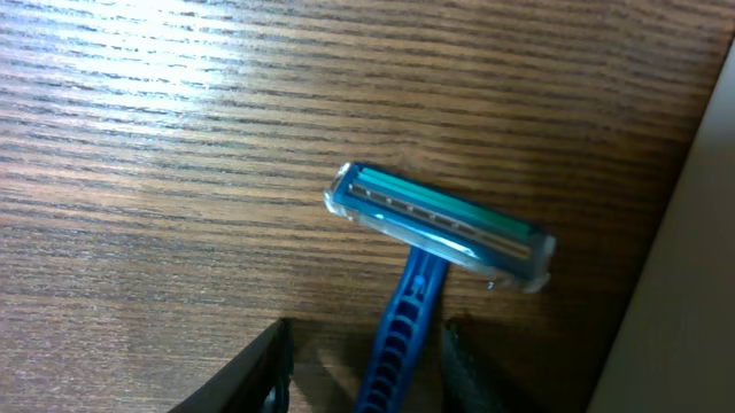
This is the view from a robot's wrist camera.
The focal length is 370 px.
Give me the range from the camera to the point at (x=647, y=90). Round it. Reply in plain English.
Answer: Roughly 0.08 m from the viewpoint.
Estimate the camera's range to the point at (x=450, y=65). Round it. Reply in plain English.
Answer: I'd estimate 0.08 m.
Tell me how far into the scene the point at (x=384, y=339) sits, measured from the camera. Round it. Reply in plain English.
Answer: The point at (x=384, y=339) sits about 0.09 m away.
0.05 m — is the point at (x=426, y=157) closer than that to the camera?
Answer: no
